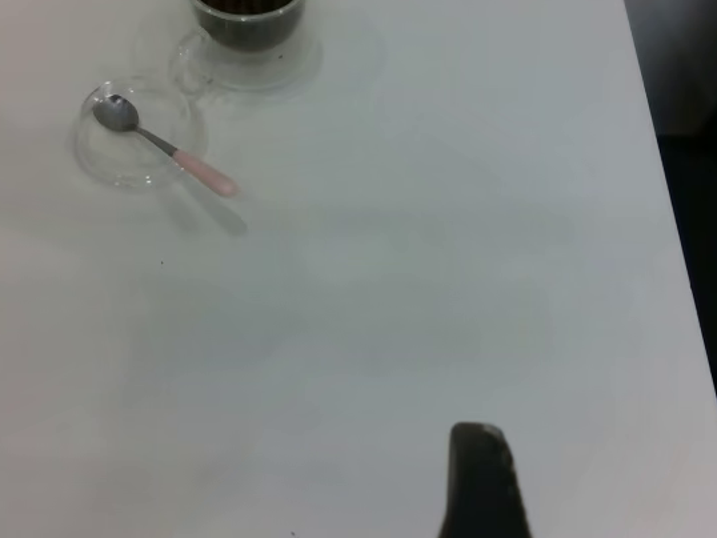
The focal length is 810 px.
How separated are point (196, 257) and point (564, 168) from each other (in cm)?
25.6

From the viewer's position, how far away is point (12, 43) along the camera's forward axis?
576 millimetres

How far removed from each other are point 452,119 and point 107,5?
26.9 cm

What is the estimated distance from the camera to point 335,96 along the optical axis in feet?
1.892

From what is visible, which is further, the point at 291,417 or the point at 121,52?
the point at 121,52

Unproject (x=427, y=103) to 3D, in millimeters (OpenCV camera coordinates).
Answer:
(49, -119, 579)

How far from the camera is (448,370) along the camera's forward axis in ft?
1.593

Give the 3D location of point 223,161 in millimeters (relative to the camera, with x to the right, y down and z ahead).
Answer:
(-91, -72, 544)

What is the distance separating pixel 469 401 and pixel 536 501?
6.5 centimetres

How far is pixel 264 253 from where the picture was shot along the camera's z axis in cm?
51.4

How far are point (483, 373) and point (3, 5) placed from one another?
43.4 centimetres

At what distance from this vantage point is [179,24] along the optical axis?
1.957 feet

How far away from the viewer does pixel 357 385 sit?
1.565ft

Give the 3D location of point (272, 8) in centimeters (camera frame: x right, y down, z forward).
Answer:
(-5.7, -17.2, 53.4)

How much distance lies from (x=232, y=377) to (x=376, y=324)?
9.3cm

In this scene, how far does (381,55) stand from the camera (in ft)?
1.958

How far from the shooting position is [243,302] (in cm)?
49.6

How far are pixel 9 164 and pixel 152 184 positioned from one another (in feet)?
0.307

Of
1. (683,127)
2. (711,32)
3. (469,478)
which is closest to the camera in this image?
(469,478)

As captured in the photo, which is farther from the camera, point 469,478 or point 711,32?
point 711,32

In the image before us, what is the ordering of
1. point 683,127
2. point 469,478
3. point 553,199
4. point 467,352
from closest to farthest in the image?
point 469,478 < point 467,352 < point 553,199 < point 683,127

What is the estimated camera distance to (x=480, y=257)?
524 millimetres
